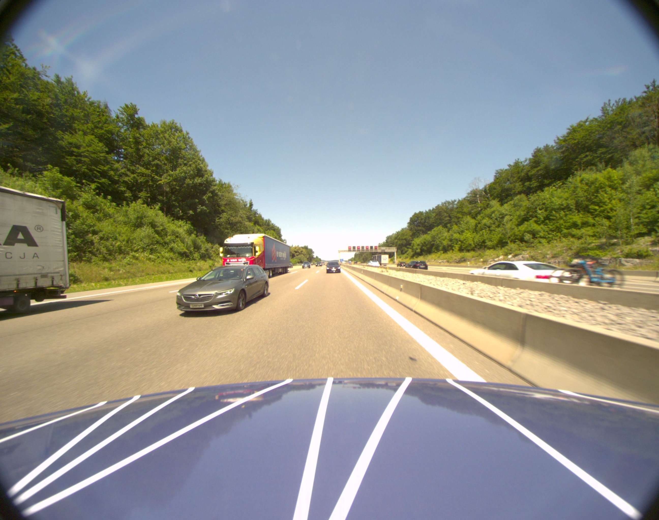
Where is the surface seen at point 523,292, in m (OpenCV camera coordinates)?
(4.96, 0.78, 5.94)

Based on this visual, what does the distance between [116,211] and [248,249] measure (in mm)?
23113

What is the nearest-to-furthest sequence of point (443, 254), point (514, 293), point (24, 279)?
point (514, 293), point (24, 279), point (443, 254)

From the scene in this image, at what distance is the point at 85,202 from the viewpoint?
81.2 feet

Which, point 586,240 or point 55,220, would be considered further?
point 586,240

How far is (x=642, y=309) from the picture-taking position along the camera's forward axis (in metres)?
3.66

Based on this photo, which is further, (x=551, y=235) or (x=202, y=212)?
(x=202, y=212)

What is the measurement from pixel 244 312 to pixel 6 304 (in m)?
7.51

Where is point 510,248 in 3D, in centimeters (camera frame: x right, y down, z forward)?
(3115, -250, 4013)

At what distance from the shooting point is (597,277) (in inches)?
274

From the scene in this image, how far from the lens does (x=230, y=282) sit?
8.93 m

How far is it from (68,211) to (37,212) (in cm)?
83

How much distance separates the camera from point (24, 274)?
7.49m

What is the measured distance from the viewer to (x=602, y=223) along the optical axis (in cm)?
2598

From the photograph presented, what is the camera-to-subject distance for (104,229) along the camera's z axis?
927 inches

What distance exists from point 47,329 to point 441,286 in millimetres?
12080

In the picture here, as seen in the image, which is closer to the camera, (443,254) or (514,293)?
(514,293)

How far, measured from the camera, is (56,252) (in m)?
8.40

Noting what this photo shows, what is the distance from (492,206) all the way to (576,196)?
67.7 feet

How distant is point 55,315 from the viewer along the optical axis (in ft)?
27.0

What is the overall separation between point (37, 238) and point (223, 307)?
281 inches

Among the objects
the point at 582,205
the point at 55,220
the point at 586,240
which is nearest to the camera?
the point at 55,220

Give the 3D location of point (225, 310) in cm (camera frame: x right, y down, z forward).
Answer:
(-312, 142, 684)
